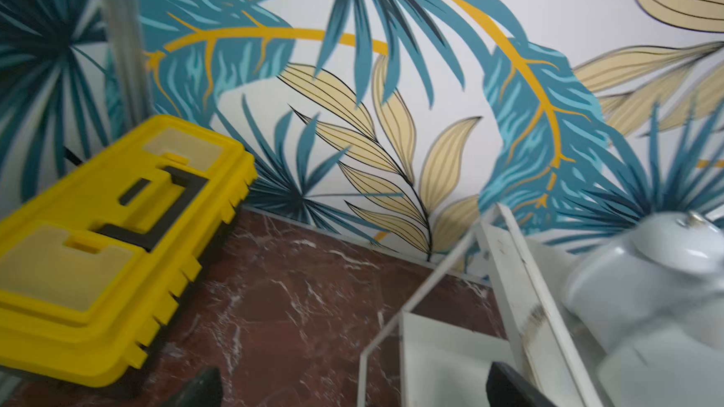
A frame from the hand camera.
need to line the fingers up with the yellow toolbox seen at [73, 277], which way, left or right? Answer: left
In the direction the gripper is pointing, how far off is the yellow toolbox seen at [73, 277]? In metres, please. Leave out the unit. Answer: 0.150
